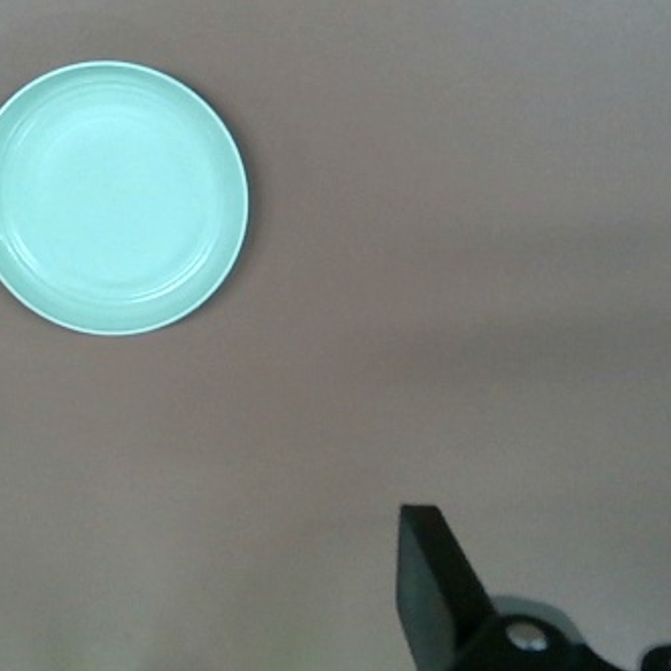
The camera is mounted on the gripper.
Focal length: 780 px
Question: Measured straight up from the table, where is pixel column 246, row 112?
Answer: ~0.0 cm.

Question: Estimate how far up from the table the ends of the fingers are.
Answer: ~42.7 cm.

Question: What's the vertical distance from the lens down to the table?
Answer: ~57.3 cm.

